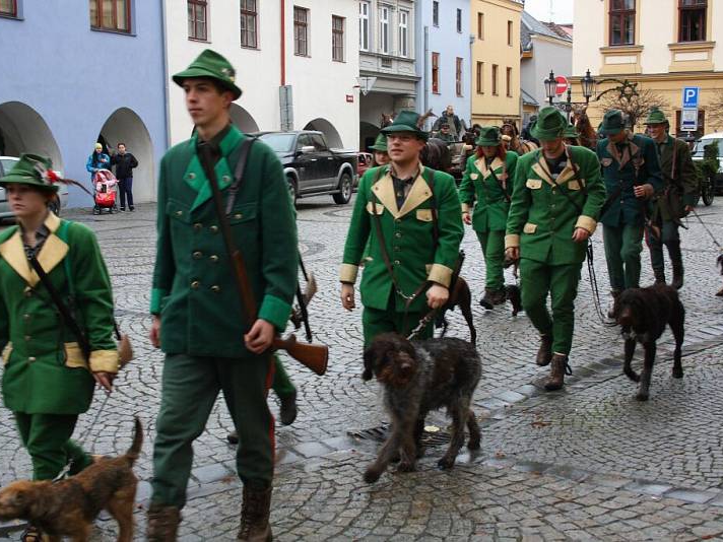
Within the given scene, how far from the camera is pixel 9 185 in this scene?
4260 mm

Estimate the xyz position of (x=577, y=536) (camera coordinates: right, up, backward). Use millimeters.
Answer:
(940, -1156, -4395)

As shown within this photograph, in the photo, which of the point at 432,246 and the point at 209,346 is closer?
the point at 209,346

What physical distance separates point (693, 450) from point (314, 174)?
64.9 feet

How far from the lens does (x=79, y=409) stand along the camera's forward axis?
13.9ft

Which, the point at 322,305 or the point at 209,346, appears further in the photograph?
the point at 322,305

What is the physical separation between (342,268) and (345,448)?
1.02 metres

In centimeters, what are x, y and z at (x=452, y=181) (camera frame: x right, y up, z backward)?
(50, 49, -556)

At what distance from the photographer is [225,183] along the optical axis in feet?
12.7

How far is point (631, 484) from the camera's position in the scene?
5048 mm

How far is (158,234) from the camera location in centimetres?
412

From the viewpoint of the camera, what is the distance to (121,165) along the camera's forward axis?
24.9 metres

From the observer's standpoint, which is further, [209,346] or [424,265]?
[424,265]

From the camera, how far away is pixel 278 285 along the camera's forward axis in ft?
12.7

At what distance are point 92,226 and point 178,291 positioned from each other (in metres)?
16.8

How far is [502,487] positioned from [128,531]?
1.89m

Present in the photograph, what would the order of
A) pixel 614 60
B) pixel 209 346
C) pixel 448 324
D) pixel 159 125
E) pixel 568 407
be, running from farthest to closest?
1. pixel 614 60
2. pixel 159 125
3. pixel 448 324
4. pixel 568 407
5. pixel 209 346

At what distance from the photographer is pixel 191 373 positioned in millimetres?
3929

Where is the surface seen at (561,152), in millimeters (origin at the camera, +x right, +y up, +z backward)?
(1426, 846, -7216)

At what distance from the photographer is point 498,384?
23.8 ft

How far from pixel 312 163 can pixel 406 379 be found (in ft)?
65.7

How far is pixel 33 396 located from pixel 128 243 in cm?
1266

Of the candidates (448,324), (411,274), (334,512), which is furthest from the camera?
(448,324)
